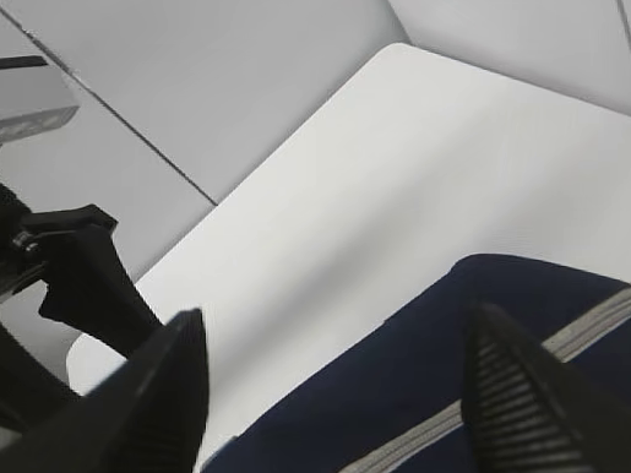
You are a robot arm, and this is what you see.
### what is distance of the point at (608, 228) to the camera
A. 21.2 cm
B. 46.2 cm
B.

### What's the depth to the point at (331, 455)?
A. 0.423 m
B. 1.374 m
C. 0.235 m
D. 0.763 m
C.

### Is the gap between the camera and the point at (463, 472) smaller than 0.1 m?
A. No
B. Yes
A.

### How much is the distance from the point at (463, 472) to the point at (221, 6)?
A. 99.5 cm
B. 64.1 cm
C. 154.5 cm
B.

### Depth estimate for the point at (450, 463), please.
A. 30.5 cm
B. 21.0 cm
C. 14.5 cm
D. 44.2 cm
B.

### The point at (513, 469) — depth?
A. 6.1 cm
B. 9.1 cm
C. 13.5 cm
B.

